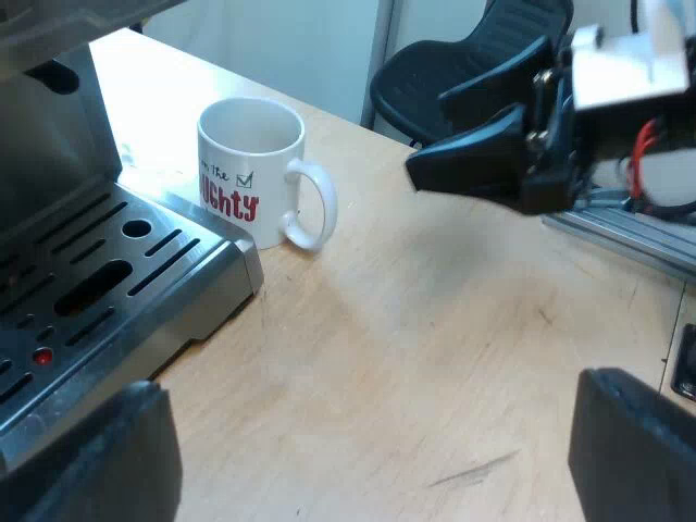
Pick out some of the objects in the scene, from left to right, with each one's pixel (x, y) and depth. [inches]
1. silver espresso machine: [102, 284]; 16.3 in
2. white mug: [251, 163]; 18.5 in
3. black chair: [406, 90]; 46.1 in

